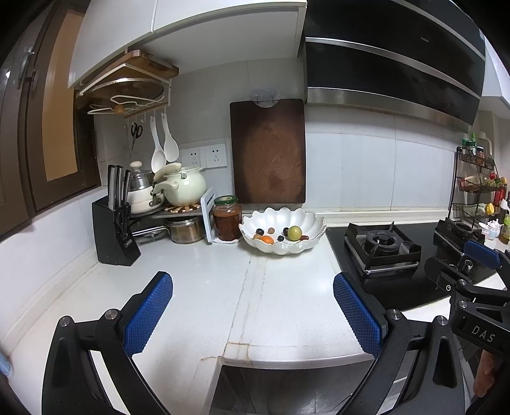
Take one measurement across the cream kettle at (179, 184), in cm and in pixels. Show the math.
True size ≈ 13.5 cm
Edges: (175, 206), (183, 167)
Size in the image = √((183 − 175)² + (206 − 167)²) = 40 px
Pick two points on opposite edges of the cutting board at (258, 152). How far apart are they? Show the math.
True size ≈ 26.3 cm
Edges: (232, 154), (305, 150)
Size in the image = √((305 − 232)² + (154 − 150)²) = 73 px
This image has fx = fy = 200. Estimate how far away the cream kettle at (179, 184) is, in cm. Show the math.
Distance = focal length × true size / size in the image = 200 × 13.5 / 40 = 67.5 cm
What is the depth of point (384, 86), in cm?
43.2
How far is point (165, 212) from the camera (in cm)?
63.2
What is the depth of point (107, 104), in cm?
41.3
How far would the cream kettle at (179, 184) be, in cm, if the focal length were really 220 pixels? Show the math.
Distance = focal length × true size / size in the image = 220 × 13.5 / 40 = 74.2 cm
